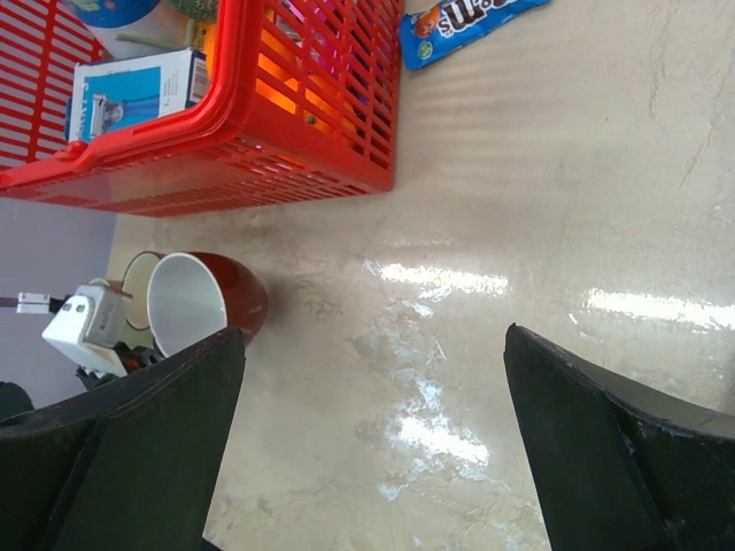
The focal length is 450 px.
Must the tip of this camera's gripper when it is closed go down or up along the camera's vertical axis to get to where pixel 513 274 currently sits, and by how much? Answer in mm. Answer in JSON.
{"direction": "up", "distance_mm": 24}

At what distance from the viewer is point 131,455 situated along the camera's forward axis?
3.19 inches

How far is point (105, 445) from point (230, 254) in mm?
511

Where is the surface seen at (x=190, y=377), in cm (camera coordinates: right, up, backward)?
(-4.4, -2.2, -10.6)

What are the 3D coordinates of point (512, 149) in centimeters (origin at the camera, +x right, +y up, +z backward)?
(11.8, 11.5, -39.1)

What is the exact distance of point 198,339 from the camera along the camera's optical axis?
45.7 cm

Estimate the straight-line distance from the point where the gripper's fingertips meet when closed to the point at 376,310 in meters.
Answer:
0.295

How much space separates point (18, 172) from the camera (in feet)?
1.159

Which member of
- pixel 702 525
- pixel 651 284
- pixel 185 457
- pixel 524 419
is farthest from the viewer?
pixel 651 284

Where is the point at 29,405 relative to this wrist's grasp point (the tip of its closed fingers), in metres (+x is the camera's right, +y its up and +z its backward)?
(-0.202, -0.055, -0.112)

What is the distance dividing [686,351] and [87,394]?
0.352 metres

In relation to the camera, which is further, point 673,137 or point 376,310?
point 376,310

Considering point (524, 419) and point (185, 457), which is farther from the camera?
point (524, 419)

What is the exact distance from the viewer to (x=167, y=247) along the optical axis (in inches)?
24.83

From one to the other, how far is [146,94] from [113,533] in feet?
1.488

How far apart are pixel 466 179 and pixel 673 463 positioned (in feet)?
1.206

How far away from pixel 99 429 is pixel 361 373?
380 mm

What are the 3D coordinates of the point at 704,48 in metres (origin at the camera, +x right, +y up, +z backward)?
(0.239, 0.170, -0.325)

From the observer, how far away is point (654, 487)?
0.069 metres

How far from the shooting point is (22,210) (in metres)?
0.624

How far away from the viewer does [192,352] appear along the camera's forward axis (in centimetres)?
11.5

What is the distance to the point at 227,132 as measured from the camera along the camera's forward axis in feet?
0.799

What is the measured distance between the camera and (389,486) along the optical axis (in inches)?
16.33

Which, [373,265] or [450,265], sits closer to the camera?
[450,265]

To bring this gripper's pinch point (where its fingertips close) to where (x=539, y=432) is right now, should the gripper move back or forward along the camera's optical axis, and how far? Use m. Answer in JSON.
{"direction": "back", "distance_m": 0.033}

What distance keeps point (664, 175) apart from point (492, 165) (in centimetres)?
13.2

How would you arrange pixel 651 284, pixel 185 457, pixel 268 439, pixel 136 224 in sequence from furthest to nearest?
pixel 136 224 → pixel 268 439 → pixel 651 284 → pixel 185 457
